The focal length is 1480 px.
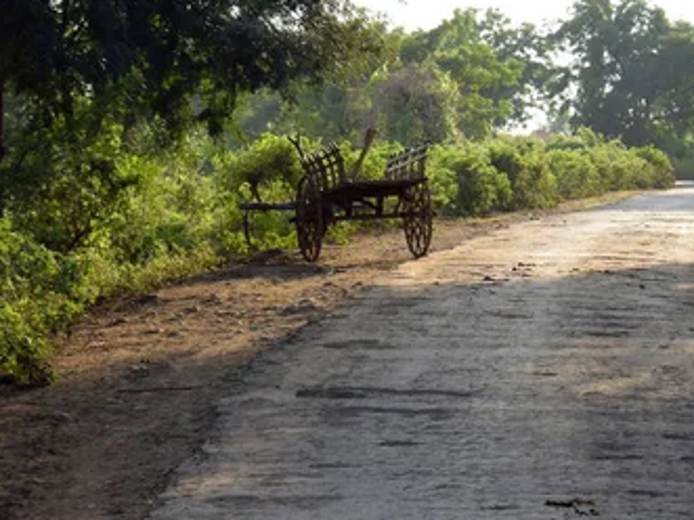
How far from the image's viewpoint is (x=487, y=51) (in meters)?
77.3

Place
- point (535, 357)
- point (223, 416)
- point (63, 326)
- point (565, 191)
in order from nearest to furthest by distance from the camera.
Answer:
point (223, 416)
point (535, 357)
point (63, 326)
point (565, 191)

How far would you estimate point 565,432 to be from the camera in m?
8.60

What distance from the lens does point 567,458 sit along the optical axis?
7.93 meters

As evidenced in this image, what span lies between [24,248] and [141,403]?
13.7 feet

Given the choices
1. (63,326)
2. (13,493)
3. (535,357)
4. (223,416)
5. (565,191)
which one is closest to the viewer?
(13,493)

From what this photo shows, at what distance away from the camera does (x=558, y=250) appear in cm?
2232

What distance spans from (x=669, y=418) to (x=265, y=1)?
44.8 ft

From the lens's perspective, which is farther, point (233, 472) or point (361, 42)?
point (361, 42)

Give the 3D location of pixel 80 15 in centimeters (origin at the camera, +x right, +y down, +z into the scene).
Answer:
(-337, -309, 1859)

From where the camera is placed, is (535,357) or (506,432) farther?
(535,357)

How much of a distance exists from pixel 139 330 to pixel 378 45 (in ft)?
35.4

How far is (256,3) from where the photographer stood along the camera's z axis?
20865mm

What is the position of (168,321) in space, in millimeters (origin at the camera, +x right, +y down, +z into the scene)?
(-1749, 606, 14510)

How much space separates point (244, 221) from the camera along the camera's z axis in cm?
2271

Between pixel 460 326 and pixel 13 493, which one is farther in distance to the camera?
pixel 460 326

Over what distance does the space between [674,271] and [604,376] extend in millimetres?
8857

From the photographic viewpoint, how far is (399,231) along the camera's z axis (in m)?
27.9

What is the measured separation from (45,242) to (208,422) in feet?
31.9

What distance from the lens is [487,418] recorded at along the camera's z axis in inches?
356

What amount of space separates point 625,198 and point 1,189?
33215 millimetres

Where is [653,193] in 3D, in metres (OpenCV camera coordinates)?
(10.96, -2.37, 52.75)

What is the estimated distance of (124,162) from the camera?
63.6ft
